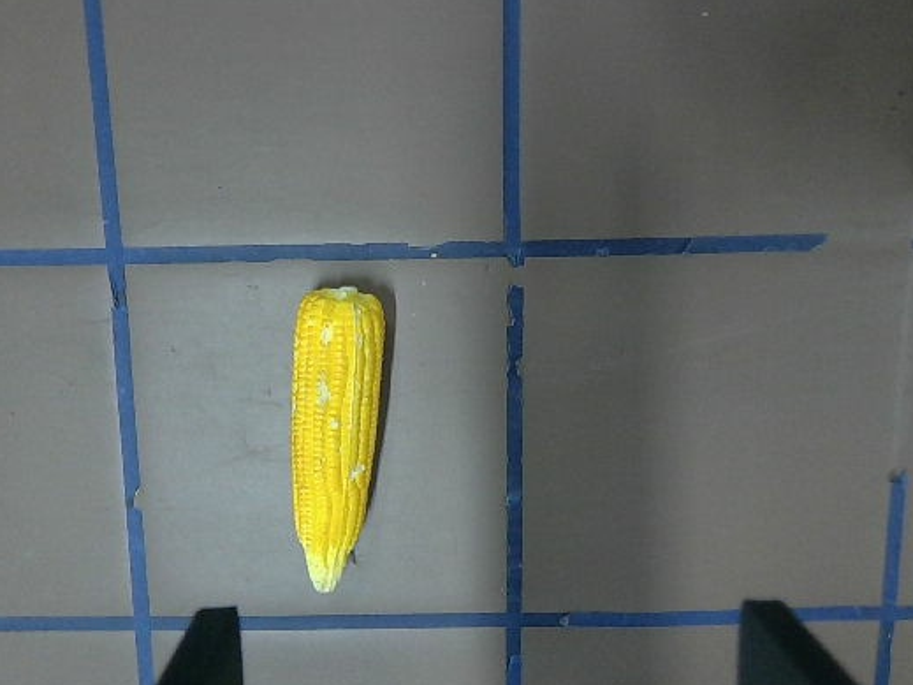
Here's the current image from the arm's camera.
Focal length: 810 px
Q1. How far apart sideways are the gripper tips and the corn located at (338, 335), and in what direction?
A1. The left/right gap between the gripper fingers and the corn measures 58mm to the left.

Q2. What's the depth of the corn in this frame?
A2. In camera coordinates, the corn has a depth of 453mm.

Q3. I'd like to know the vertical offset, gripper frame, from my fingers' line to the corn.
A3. In gripper coordinates, the vertical delta from the gripper's pointing axis to the corn is 23mm up.

